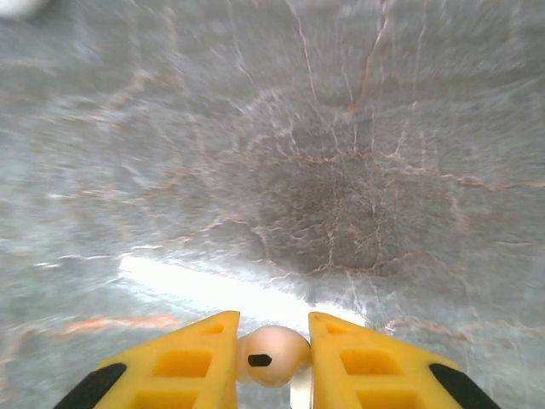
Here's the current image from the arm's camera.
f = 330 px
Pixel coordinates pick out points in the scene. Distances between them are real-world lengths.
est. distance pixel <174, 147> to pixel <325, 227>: 6.3 cm
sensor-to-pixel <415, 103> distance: 10.8 cm
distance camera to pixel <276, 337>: 8.6 cm
